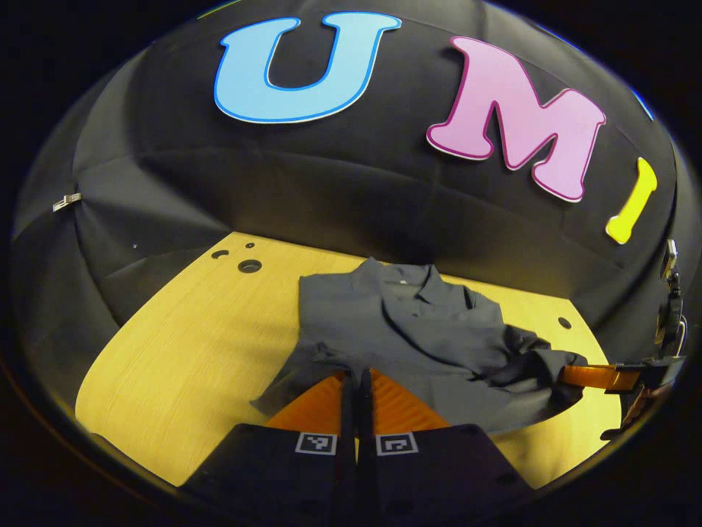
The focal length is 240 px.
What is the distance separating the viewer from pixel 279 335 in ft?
1.07

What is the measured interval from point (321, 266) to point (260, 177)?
0.25 m

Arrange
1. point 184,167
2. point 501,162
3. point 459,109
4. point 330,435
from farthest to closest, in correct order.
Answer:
1. point 184,167
2. point 501,162
3. point 459,109
4. point 330,435

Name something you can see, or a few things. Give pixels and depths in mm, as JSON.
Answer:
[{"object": "yellow table", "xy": [183, 366], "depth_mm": 231}, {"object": "grey shirt", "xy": [417, 337], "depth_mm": 331}]

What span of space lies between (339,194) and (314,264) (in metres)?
0.19

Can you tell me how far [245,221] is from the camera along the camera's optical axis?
1.726 feet

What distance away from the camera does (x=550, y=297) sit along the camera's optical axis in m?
0.51

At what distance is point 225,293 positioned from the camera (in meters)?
0.38

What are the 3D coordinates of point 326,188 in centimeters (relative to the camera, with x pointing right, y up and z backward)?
(-4.7, 16.0, -41.9)

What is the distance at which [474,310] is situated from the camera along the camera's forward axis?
40.5cm

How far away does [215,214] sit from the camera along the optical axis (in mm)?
514

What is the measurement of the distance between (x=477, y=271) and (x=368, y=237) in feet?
0.90

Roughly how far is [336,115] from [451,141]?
0.19 metres

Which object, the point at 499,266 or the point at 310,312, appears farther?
the point at 499,266

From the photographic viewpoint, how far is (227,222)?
21.16 inches

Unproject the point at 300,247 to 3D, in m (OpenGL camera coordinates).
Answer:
(-0.123, 0.046, -0.563)

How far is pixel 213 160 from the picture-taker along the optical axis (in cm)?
39.0

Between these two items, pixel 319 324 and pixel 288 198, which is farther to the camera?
pixel 288 198
